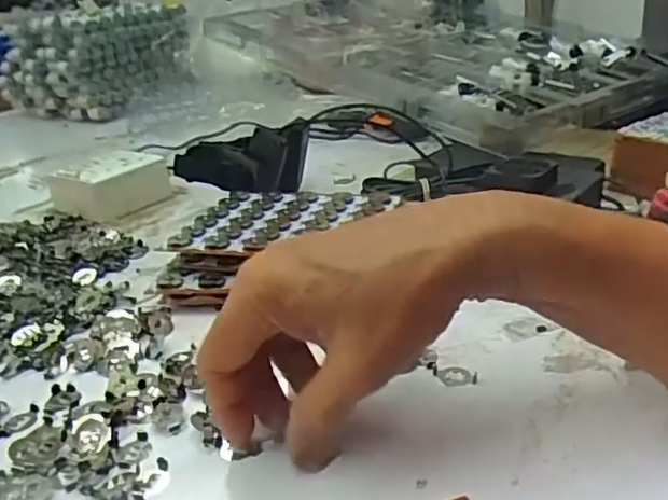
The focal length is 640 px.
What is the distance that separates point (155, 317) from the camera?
0.419m

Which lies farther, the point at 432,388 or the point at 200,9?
the point at 200,9

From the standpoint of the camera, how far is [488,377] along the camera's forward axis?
332 millimetres

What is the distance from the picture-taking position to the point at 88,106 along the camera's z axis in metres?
0.973

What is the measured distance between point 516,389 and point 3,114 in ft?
3.414

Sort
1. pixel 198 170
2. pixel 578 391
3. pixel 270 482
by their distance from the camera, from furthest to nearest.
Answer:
pixel 198 170, pixel 578 391, pixel 270 482

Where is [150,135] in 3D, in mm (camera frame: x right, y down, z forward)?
(-247, -154, 861)

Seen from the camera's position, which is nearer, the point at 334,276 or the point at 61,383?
the point at 334,276

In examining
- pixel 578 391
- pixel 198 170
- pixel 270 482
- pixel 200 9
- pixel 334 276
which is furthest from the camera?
pixel 200 9

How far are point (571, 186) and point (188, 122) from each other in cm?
61.6

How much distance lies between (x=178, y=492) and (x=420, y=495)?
105 millimetres

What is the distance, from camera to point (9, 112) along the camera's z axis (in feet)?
3.538

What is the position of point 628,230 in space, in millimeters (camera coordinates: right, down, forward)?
(118, -8, 256)

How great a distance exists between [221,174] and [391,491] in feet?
1.156

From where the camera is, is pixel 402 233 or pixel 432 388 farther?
pixel 432 388

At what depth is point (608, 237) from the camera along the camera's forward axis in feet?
0.823

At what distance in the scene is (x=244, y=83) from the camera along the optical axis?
1092 mm

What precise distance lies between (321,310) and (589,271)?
0.106 meters

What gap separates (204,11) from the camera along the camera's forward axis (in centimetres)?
118.8

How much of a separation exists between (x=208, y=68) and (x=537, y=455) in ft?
3.269

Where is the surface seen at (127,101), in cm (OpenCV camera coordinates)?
(-32.1, -23.0, 99.6)

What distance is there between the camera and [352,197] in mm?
487

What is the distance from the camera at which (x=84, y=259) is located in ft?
1.680
